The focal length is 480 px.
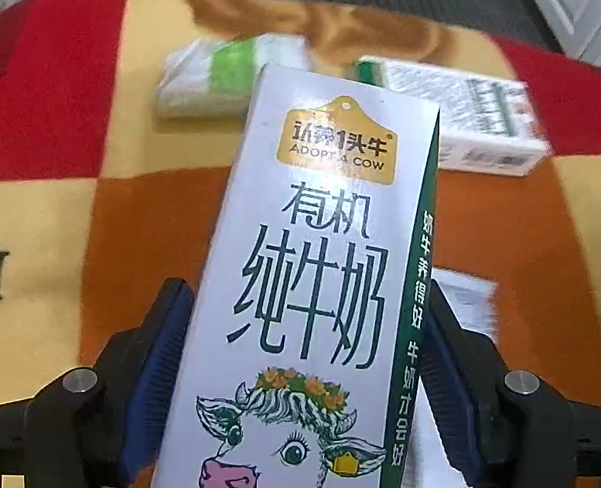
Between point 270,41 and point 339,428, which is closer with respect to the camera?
point 339,428

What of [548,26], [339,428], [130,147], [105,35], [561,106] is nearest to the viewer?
[339,428]

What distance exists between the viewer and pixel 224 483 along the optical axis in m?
0.084

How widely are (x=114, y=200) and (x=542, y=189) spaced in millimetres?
231

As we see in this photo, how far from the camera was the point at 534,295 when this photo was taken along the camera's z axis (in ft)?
0.720

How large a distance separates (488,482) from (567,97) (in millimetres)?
311

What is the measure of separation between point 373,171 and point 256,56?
153 millimetres

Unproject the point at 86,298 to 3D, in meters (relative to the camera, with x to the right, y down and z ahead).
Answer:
(-0.090, 0.025, 0.188)

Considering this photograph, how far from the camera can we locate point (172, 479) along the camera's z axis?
84 millimetres

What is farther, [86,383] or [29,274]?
[29,274]

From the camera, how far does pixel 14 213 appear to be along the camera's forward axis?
197mm

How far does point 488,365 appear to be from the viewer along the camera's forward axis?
0.088 meters

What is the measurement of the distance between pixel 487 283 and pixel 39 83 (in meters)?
0.263

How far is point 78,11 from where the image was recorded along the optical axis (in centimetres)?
26.0

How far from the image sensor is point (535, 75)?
298 millimetres

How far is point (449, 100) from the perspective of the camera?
0.229 meters

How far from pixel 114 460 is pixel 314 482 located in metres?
0.039

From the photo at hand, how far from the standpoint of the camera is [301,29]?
0.910ft

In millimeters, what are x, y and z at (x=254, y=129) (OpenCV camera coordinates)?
(-11, -26, 106)

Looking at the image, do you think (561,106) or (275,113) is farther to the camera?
(561,106)

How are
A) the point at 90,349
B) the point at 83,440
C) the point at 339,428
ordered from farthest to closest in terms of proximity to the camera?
1. the point at 90,349
2. the point at 339,428
3. the point at 83,440

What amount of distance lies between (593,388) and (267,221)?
0.661ft

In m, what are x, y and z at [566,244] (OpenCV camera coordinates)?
(0.148, 0.004, 0.236)
